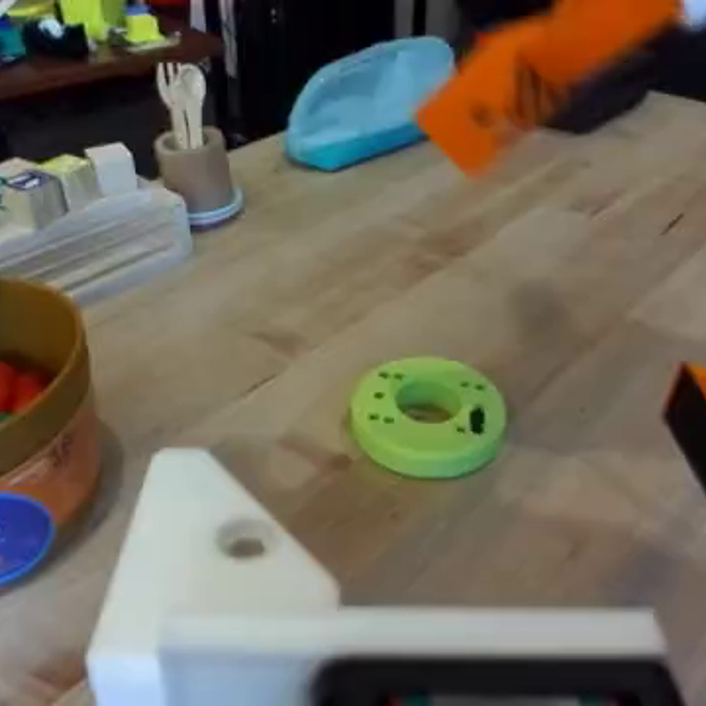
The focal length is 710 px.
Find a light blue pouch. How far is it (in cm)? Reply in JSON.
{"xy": [350, 124], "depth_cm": 71.7}
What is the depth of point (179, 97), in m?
0.611
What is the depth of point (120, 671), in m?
0.090
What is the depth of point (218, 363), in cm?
47.3
